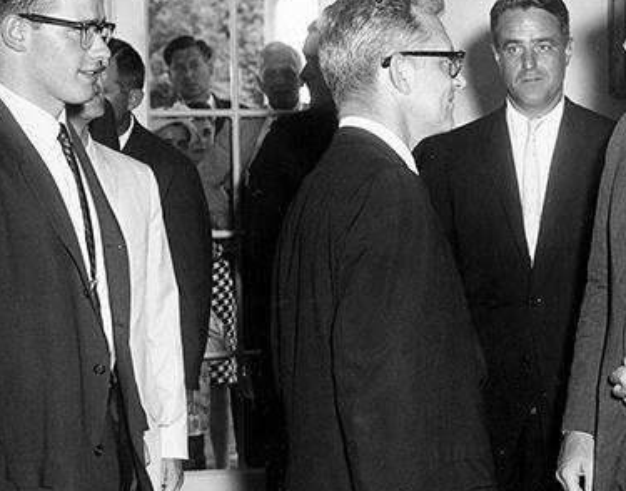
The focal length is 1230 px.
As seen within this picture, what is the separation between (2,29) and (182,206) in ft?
4.40

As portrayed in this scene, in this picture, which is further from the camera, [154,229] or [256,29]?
[256,29]

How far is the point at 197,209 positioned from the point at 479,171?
83cm

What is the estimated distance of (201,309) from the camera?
3.59m

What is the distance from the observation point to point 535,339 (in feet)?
11.2

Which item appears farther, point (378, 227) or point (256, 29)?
point (256, 29)

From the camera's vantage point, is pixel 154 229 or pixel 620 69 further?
pixel 620 69

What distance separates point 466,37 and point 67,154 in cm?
278

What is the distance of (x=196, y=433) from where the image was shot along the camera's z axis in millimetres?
4978

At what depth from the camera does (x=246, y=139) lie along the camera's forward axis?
4934 mm

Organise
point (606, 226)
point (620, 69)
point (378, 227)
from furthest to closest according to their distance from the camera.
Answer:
point (620, 69), point (606, 226), point (378, 227)

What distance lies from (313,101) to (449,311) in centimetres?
283

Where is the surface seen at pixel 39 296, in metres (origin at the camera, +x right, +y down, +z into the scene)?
(-0.46, 0.09, 2.12)

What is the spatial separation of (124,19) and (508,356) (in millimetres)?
2213

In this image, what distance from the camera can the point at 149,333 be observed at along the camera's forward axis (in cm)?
269

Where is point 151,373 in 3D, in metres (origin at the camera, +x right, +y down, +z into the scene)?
(-0.35, 0.28, 2.70)

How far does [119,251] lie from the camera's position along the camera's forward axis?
2.34 meters

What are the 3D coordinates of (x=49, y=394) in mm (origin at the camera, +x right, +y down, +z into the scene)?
(-444, 251, 2117)

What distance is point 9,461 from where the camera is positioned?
209cm

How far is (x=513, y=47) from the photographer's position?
363 cm

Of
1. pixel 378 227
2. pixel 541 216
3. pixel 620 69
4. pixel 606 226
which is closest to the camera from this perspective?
pixel 378 227

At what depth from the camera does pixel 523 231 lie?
3.47 m

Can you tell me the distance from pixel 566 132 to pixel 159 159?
1.20m
